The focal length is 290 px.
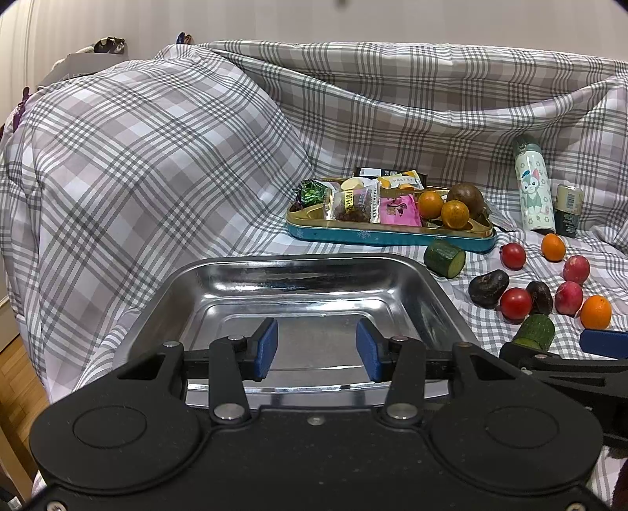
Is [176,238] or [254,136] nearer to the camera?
[176,238]

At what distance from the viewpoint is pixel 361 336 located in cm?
12.7

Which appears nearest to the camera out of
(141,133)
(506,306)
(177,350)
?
(177,350)

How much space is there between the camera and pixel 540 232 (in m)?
0.386

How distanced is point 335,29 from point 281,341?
0.572 m

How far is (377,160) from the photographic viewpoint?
54.2cm

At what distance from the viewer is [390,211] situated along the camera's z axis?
385 millimetres

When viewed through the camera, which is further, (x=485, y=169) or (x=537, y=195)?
(x=485, y=169)

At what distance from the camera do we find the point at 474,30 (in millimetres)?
374

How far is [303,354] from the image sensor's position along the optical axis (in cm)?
22.7

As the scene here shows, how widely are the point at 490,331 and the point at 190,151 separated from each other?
15.97 inches

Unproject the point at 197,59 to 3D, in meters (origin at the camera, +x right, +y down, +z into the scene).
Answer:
(-0.239, -0.392, 0.454)

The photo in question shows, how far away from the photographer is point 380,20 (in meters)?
0.423

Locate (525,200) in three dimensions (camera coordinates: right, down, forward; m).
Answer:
(0.363, -0.096, 0.409)

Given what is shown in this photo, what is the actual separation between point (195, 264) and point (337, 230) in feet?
0.609

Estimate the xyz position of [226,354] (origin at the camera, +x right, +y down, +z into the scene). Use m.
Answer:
(-0.029, 0.032, 0.087)

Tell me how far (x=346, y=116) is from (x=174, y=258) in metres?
0.387

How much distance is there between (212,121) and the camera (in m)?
0.390

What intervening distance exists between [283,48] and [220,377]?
0.572 metres

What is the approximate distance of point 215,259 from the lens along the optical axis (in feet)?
0.972

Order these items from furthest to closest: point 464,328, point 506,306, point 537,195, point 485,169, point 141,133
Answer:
point 485,169 → point 537,195 → point 141,133 → point 506,306 → point 464,328

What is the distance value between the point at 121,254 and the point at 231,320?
0.153 metres

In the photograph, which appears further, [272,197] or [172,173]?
[272,197]
